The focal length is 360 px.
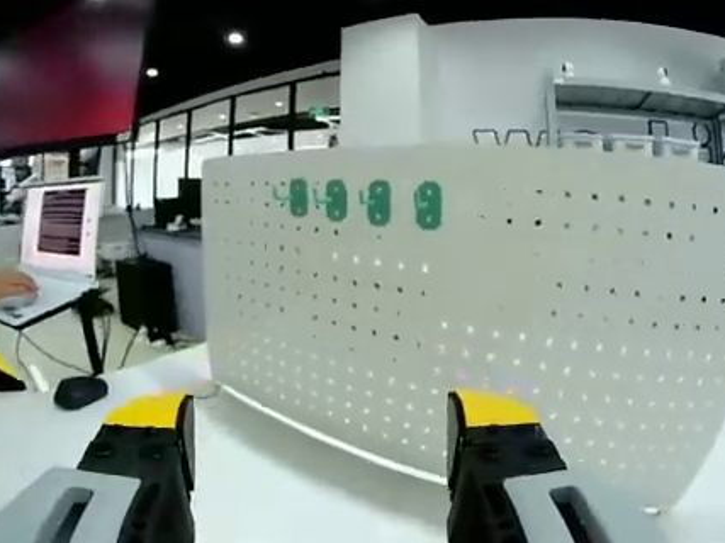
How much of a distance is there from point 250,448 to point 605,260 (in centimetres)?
44.9

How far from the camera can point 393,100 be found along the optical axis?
8.238ft

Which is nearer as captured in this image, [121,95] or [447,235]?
[447,235]

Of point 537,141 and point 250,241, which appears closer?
point 250,241

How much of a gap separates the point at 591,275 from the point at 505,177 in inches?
4.60

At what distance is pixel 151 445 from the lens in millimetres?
69

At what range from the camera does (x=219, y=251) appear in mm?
488

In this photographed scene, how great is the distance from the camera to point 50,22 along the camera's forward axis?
42.5 centimetres

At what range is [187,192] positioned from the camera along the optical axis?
262.9 centimetres

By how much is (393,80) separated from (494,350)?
8.676 ft

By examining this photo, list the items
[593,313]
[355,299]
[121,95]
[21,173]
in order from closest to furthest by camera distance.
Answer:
[593,313] < [355,299] < [121,95] < [21,173]

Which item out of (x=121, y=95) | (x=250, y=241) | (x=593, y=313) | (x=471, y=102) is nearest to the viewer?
(x=593, y=313)

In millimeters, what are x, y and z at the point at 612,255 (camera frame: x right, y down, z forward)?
(216, -7, 255)

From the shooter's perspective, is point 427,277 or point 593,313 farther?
point 427,277

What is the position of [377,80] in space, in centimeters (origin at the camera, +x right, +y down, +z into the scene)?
(15.0, -148.3, 252.9)

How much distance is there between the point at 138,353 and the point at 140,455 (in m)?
2.487

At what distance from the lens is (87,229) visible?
0.619 metres

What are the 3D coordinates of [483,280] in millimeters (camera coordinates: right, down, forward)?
(111, 10, 317)

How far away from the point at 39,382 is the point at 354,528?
2154 millimetres

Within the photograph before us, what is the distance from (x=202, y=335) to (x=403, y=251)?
2.326m

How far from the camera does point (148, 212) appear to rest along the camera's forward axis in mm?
4630

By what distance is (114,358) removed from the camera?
1913 millimetres

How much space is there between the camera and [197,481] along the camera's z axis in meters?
0.333
